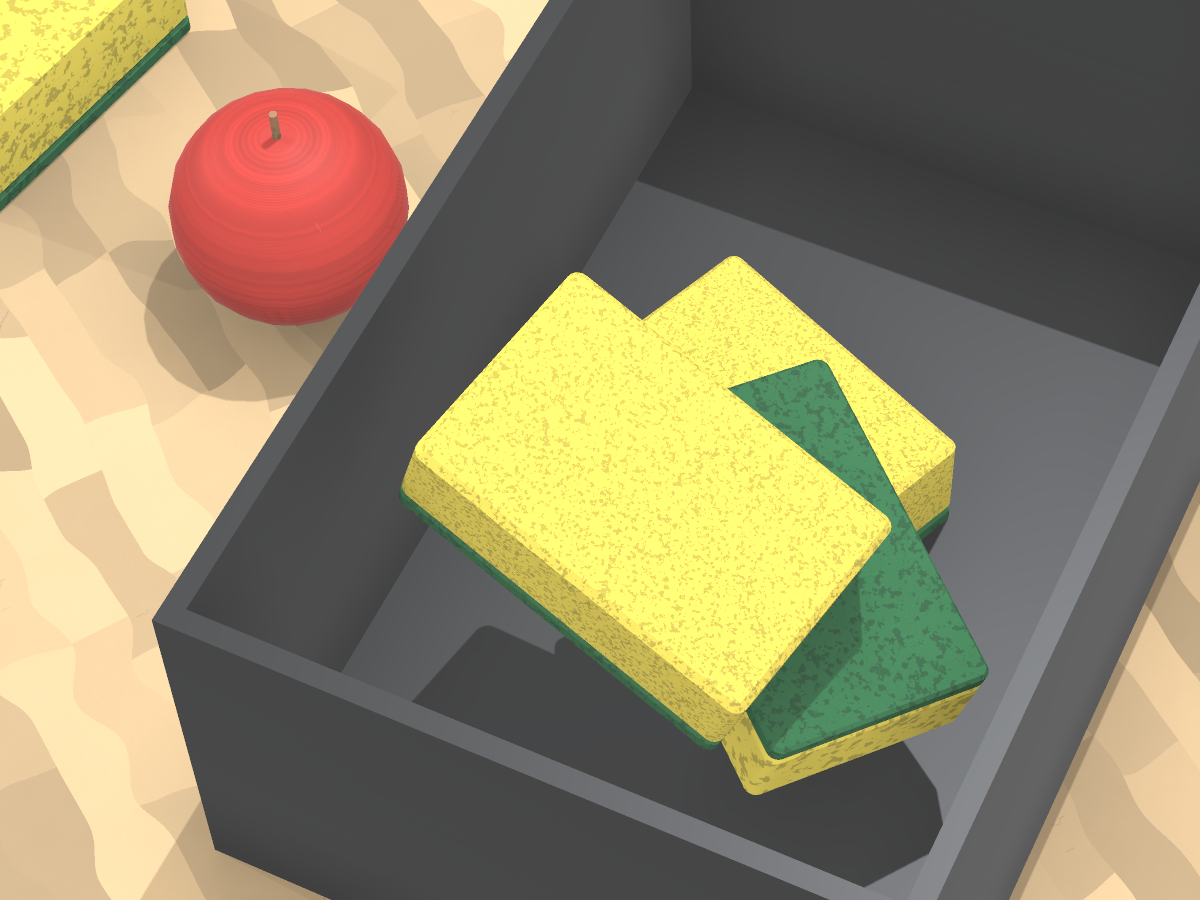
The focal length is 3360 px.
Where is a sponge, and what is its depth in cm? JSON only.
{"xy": [641, 509], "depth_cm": 83.2}
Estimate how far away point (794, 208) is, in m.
1.024
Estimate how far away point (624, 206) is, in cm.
102.6
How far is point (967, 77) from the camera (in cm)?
98.8
